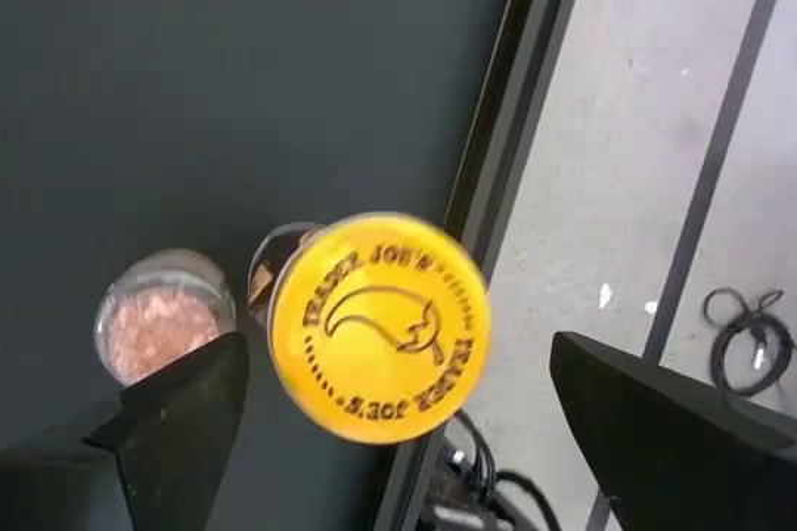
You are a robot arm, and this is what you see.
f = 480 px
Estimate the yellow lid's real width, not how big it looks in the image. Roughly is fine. 49 millimetres
